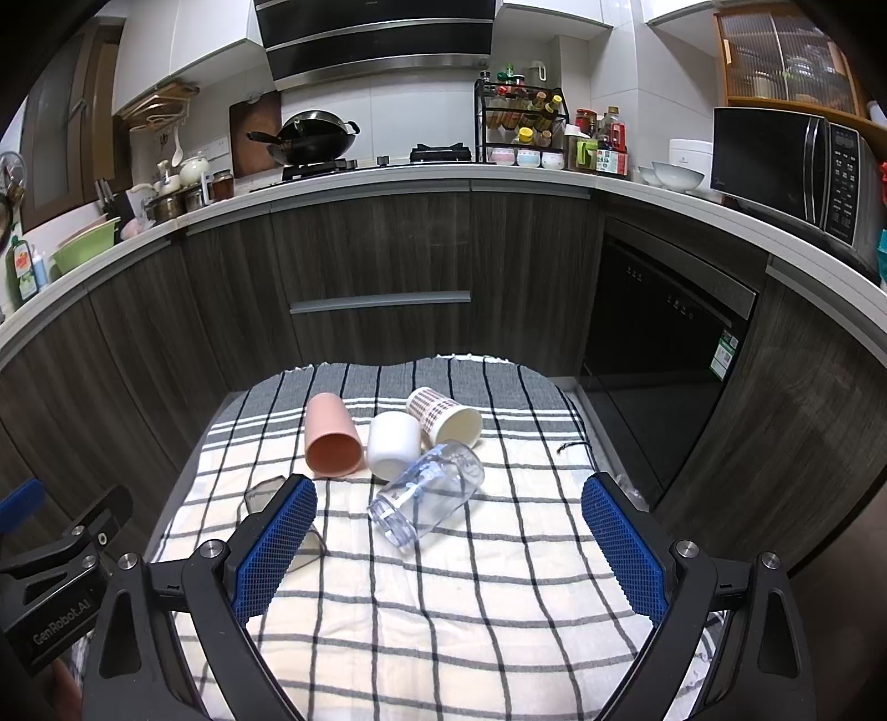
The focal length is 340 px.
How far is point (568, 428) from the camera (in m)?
0.473
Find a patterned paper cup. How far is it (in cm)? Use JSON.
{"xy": [442, 416], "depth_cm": 40.8}
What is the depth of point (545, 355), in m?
1.174
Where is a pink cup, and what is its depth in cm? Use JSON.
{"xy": [334, 451], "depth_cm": 42.1}
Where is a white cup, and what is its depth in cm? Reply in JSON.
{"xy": [395, 434], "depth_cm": 39.1}
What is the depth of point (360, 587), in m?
0.292
